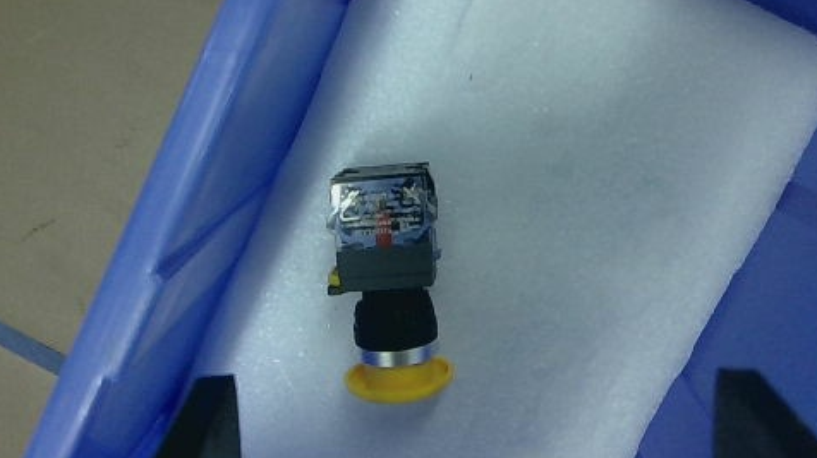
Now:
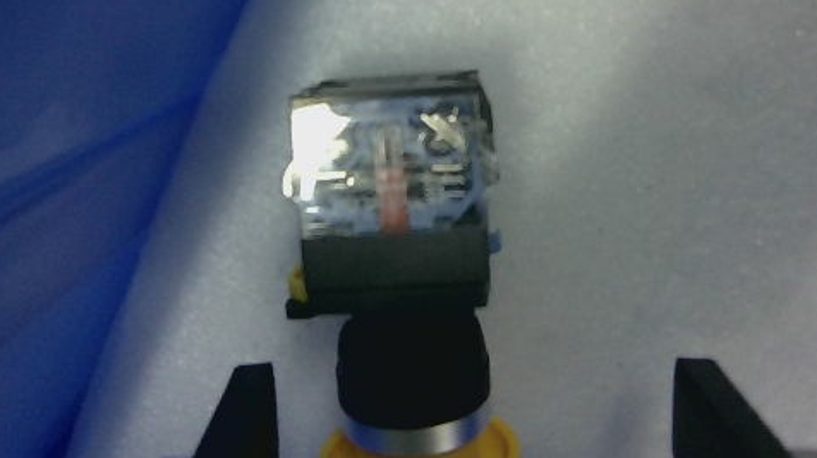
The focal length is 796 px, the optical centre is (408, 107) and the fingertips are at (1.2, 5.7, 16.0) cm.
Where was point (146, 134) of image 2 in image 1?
[249, 202]
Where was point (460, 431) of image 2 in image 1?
[421, 353]
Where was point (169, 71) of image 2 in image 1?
[263, 168]
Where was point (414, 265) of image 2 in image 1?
[394, 264]
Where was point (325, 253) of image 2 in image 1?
[348, 259]
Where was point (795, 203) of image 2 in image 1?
[606, 233]
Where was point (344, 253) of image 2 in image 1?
[357, 259]
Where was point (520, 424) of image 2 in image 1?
[459, 363]
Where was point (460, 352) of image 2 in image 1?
[420, 310]
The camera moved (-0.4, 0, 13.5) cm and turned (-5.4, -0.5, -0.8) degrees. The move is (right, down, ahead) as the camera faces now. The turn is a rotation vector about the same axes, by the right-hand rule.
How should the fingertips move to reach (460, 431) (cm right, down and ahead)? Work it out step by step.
Match in image 1: (421, 353)
Lens distortion: small
With the camera's turn undone = (421, 353) rotated by (5.4, 0.5, 0.8) degrees = (425, 273)
Parallax in y = 273 − 431 = -158 px
Pixels from centre = 273 − 107 = 166 px
Depth = (focal length × move down − pixels from centre × move ahead) ÷ parallax = (796 × 0 − 166 × 13.5) ÷ (-158) = (0 − 2241) ÷ (-158) = -2241 ÷ (-158) = 14.2 cm
Right of the camera = (x − centre x) × depth ÷ focal length = (460 − 408) × 14.2 ÷ 796 = 0.9 cm
Down from the camera = (y − centre y) × depth ÷ focal length = (431 − 107) × 14.2 ÷ 796 = 5.8 cm
Offset = (right, down, depth) − fingertips = (0.9, 5.8, 14.2) − (1.2, 5.7, 16.0) = (-0.3, 0.1, -1.8) cm
Between the fingers? yes
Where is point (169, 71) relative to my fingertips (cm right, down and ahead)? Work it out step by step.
Match in image 1: (263, 168)
Lens distortion: small
With the camera's turn undone = (263, 168) rotated by (5.4, 0.5, 0.8) degrees = (270, 91)
Parallax in x = 270 − 169 = 101 px
Pixels from centre = 270 − 408 = -138 px
Depth = (focal length × move right − pixels from centre × move ahead) ÷ parallax = (796 × (-0.4) − (-138) × 13.5) ÷ 101 = (-318.4 − (-1863)) ÷ 101 = 1544.6 ÷ 101 = 15.3 cm
Right of the camera = (x − centre x) × depth ÷ focal length = (169 − 408) × 15.3 ÷ 796 = -4.6 cm
Down from the camera = (y − centre y) × depth ÷ focal length = (71 − 107) × 15.3 ÷ 796 = -0.7 cm
Offset = (right, down, depth) − fingertips = (-4.6, -0.7, 15.3) − (1.2, 5.7, 16.0) = (-5.8, -6.4, -0.7) cm
Between the fingers? no
